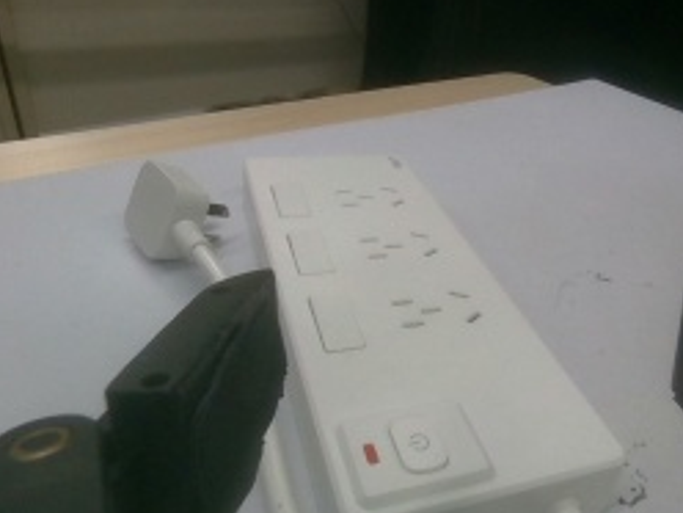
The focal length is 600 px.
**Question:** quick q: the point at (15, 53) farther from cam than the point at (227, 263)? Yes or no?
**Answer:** Yes.

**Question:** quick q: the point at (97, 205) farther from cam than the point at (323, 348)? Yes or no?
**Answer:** Yes.

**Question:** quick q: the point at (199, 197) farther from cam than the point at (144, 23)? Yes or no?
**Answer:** No.

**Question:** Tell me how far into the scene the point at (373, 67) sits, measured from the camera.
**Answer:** 146.2 centimetres.

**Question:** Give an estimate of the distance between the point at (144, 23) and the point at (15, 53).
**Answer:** 27.5 centimetres.

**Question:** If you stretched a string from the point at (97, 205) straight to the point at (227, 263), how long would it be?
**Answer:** 8.2 centimetres.

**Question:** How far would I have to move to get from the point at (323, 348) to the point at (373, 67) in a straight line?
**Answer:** 135.8 centimetres.

